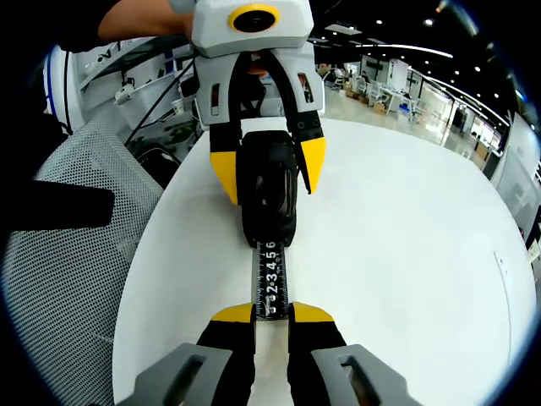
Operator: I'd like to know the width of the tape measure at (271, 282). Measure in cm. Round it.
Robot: 2 cm.
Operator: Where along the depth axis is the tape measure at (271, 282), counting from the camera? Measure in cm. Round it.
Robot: 13 cm.
